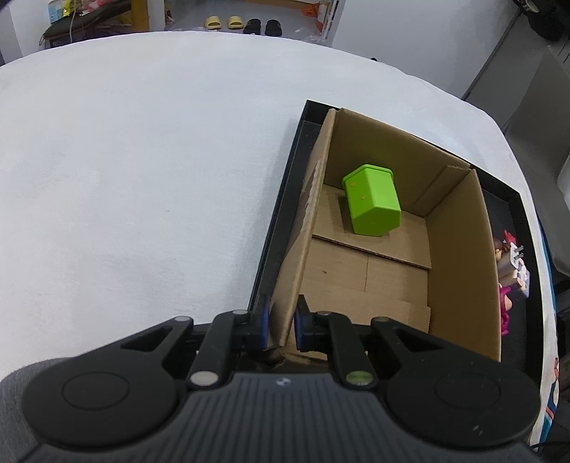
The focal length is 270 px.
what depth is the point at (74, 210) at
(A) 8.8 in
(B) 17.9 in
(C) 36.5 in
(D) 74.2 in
(A) 8.8 in
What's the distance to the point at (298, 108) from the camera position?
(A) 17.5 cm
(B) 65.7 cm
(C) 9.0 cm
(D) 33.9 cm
(D) 33.9 cm
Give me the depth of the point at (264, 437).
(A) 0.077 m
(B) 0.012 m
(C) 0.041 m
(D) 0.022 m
(C) 0.041 m
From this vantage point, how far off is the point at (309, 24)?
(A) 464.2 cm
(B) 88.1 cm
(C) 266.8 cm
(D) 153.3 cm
(D) 153.3 cm
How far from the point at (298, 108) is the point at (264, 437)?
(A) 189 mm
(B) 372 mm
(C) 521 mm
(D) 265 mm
(B) 372 mm
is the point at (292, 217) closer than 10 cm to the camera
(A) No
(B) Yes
(A) No
